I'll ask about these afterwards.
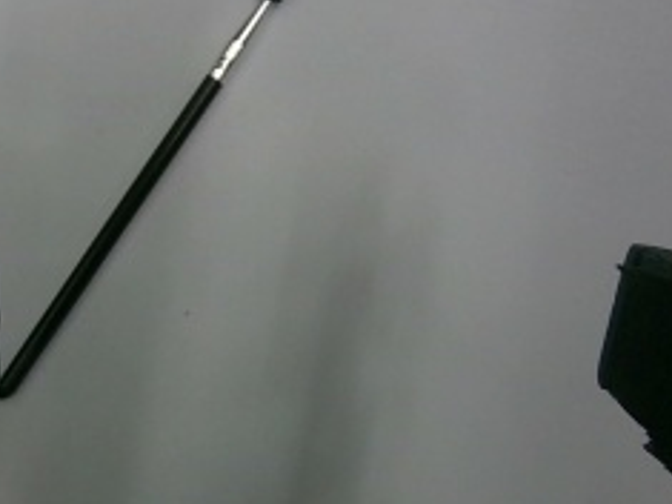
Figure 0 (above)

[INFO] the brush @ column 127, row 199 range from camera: 0.181 m.
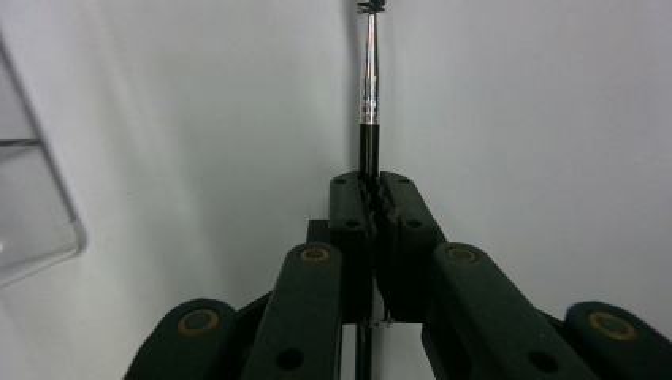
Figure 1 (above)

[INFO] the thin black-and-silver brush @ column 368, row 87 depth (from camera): 0.109 m.
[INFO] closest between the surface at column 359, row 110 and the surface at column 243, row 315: The surface at column 243, row 315.
